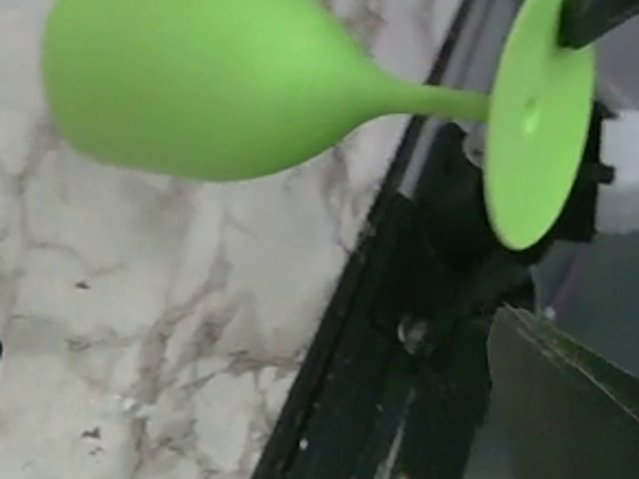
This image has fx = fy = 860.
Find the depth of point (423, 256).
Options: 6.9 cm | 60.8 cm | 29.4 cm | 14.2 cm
60.8 cm
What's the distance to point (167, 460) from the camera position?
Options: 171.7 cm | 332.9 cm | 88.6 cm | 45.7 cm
45.7 cm
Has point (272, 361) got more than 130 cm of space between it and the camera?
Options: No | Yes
No
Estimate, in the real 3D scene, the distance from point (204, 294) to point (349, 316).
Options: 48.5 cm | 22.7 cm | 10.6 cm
10.6 cm
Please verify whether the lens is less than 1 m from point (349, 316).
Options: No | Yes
Yes
